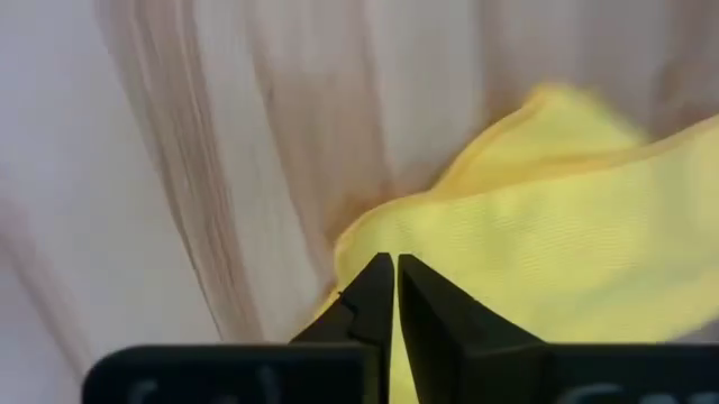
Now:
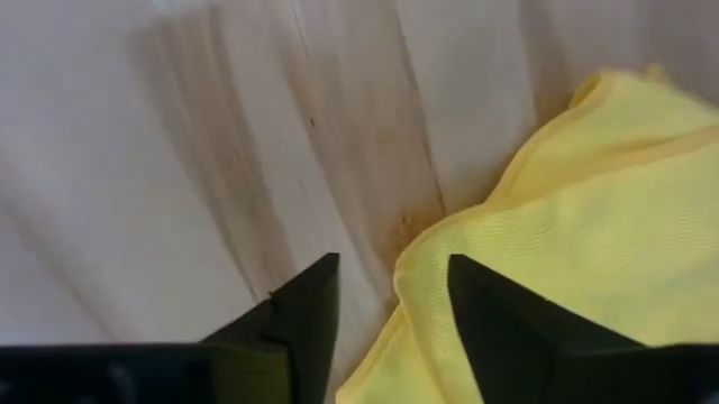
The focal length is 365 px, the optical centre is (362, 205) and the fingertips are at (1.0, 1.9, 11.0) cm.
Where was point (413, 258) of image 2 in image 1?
[356, 236]
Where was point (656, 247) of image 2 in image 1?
[579, 251]
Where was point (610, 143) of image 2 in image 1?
[542, 154]
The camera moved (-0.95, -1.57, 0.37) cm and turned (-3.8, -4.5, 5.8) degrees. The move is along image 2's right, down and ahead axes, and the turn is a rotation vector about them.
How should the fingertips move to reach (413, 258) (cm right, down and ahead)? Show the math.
Match in image 1: (356, 236)
Lens distortion: small
With the camera's turn undone = (356, 236) rotated by (3.8, 4.5, -5.8) degrees = (387, 211)
Shift in y = 211 - 258 = -47 px
Pixels from centre = 211 - 205 = 6 px
Depth = (focal length · move down - pixels from centre · move ahead) / shift = (365 · (-1.57) - 6 · 0.37) / (-47) = (-573.05 - 2.22) / (-47) = -575.27 / (-47) = 12.2 cm
Right of the camera = (x - centre x) · depth / focal length = (413 - 362) · 12.2 / 365 = 1.7 cm
Down from the camera = (y - centre y) · depth / focal length = (258 - 205) · 12.2 / 365 = 1.8 cm
From the fingertips = (right, down, depth) - fingertips = (1.7, 1.8, 12.2) - (1.0, 1.9, 11.0) = (0.7, -0.1, 1.2) cm
Is that point where the fingertips would close? maybe
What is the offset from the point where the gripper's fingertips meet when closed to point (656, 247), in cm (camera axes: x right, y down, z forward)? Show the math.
Match in image 1: (579, 251)
Lens distortion: small
With the camera's turn undone = (579, 251) rotated by (3.8, 4.5, -5.8) degrees = (621, 204)
Shift in y = 204 - 247 = -43 px
Pixels from centre = 204 - 205 = -1 px
Depth = (focal length · move down - pixels from centre · move ahead) / shift = (365 · (-1.57) - (-1) · 0.37) / (-43) = (-573.05 - (-0.37)) / (-43) = -572.68 / (-43) = 13.3 cm
Right of the camera ≈ 10.9 cm
Down from the camera ≈ 1.5 cm
From the fingertips = (right, down, depth) - fingertips = (10.9, 1.5, 13.3) - (1.0, 1.9, 11.0) = (9.9, -0.4, 2.3) cm
Is that point where the fingertips would close? no
